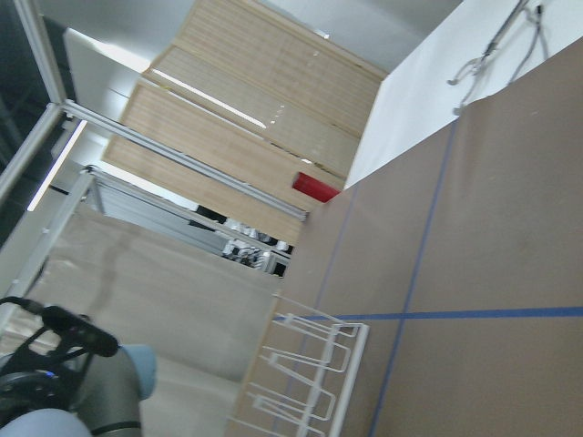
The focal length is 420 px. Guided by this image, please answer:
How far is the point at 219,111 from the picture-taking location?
80.38 inches

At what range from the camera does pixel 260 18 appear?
2.34 meters

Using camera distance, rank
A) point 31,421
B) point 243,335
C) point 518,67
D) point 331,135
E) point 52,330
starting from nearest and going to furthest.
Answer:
point 31,421
point 52,330
point 518,67
point 243,335
point 331,135

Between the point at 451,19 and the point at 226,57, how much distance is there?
121.5 cm

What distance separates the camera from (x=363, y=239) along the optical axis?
98.5 cm

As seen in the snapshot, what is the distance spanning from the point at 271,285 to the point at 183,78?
1089 millimetres

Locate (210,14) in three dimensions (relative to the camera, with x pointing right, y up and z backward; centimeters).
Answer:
(-43.3, 108.9, -225.0)

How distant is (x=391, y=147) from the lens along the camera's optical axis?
1357 millimetres

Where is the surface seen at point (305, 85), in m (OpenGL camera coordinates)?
(0.076, 0.724, -2.304)

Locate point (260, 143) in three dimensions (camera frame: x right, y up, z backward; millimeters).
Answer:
(-142, 341, -1947)

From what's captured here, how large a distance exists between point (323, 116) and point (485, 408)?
1.96m

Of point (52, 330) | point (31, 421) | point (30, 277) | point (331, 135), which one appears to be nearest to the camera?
point (31, 421)

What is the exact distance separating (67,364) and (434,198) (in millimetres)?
624

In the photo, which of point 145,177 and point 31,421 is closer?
point 31,421

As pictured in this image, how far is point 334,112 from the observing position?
2.31 meters

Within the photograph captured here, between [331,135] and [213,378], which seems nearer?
[213,378]

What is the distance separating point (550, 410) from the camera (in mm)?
403

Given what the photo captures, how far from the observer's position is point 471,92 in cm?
102.7

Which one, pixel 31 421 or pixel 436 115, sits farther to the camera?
pixel 436 115

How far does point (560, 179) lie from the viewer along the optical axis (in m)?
0.51

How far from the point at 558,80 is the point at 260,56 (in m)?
1.88

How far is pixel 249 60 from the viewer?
7.341 ft

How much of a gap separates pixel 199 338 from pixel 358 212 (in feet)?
3.55
